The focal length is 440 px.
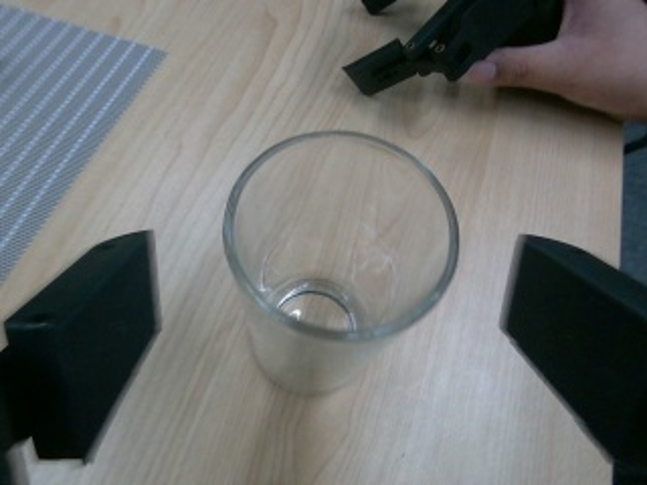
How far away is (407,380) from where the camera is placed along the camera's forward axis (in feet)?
0.69

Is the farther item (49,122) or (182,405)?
(49,122)

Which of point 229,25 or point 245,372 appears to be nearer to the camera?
point 245,372

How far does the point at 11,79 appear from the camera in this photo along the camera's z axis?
26.9cm

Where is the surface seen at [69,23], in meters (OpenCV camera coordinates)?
(-0.181, -0.156, 0.297)

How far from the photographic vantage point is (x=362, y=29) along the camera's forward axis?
0.32 m

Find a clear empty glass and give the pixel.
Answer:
(340, 263)

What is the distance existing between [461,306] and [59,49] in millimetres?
304

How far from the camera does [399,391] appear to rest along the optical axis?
0.21 metres

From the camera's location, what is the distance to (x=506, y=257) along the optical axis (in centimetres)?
24.6

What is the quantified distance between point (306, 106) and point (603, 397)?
0.793 ft

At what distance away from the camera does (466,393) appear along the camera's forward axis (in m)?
0.21

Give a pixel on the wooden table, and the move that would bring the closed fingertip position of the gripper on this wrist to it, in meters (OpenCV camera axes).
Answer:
[247,91], offset (-0.051, -0.106, 0.169)

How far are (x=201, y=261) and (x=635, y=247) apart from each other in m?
1.02

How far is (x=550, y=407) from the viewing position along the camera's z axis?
0.694 ft

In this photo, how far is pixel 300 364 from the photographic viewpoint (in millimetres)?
144

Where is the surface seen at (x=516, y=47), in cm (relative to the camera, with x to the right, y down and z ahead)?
(11.3, -11.5, 26.7)

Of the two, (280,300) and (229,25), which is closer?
(280,300)

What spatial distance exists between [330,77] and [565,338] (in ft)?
0.82
